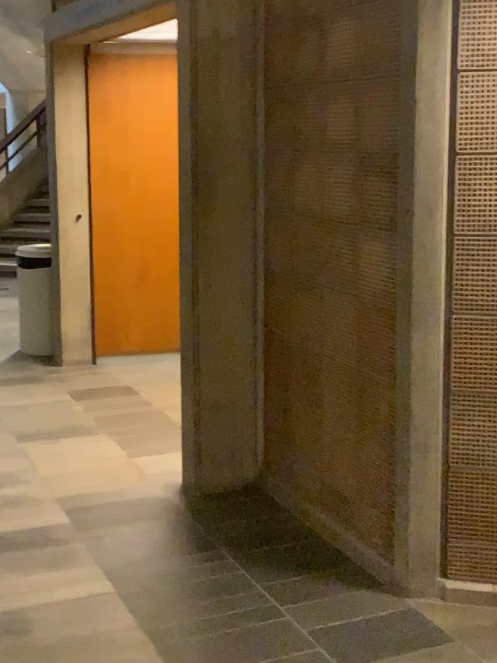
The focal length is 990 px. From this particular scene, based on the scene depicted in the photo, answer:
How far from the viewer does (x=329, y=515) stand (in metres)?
3.82

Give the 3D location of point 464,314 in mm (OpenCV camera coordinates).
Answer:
(686, -55, 3211)

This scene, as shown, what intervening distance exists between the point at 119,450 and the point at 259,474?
0.85 m

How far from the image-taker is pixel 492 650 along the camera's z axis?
3.05 m

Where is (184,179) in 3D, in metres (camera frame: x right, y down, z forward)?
(-0.27, -0.63, 4.09)

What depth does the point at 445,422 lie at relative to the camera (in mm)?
3279

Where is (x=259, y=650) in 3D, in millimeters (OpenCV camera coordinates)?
(29, 941, 3026)

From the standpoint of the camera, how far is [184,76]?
13.2 ft

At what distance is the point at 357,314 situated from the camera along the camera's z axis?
353 cm

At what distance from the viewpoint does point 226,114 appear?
3978 mm

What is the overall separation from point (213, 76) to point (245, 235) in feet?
2.19

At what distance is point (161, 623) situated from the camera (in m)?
3.17

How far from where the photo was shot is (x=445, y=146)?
309cm

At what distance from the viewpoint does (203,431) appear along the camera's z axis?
4248 millimetres
